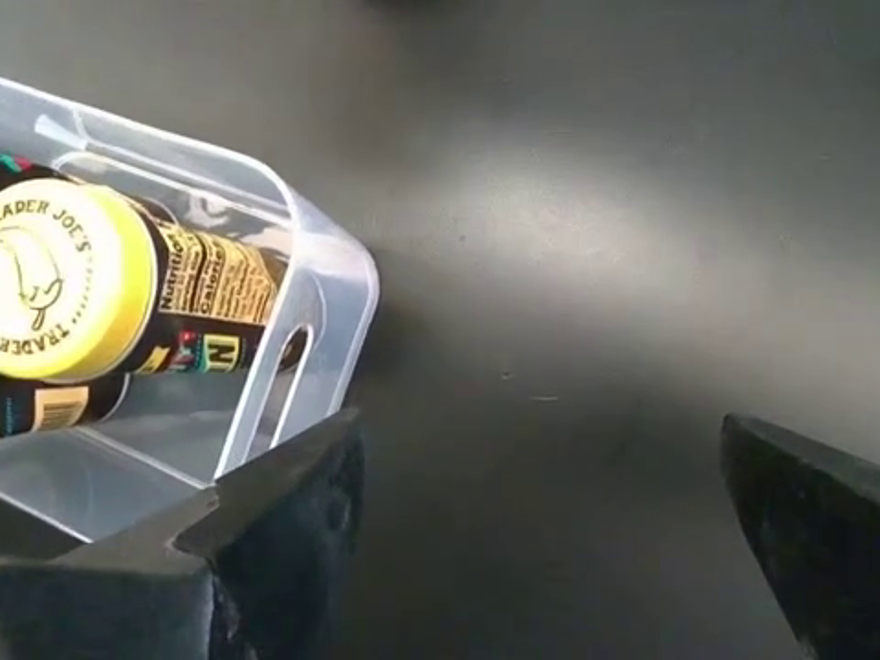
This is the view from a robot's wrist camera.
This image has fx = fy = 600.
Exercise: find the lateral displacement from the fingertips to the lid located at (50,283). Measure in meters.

left 0.116 m

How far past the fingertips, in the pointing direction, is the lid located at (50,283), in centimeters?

3.9 cm

